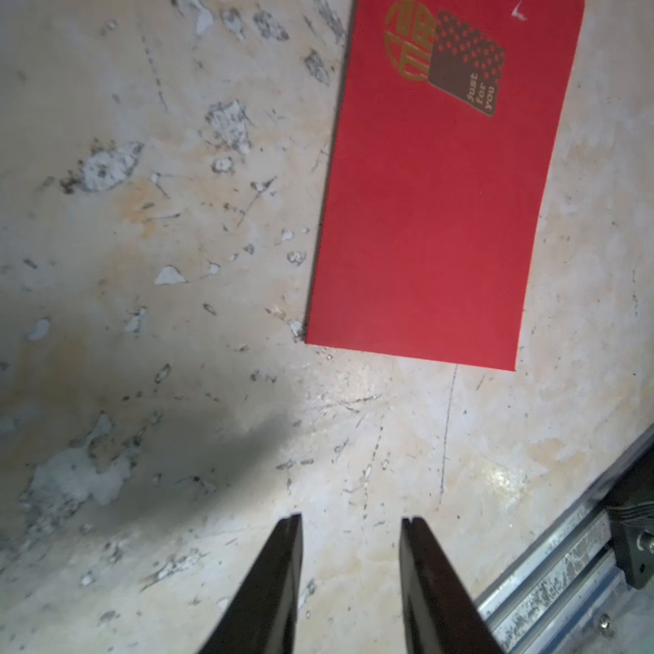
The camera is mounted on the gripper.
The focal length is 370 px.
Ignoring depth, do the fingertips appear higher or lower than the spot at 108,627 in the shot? higher
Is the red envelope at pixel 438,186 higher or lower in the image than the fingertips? higher
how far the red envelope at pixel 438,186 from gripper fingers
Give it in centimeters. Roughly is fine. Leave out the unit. 13
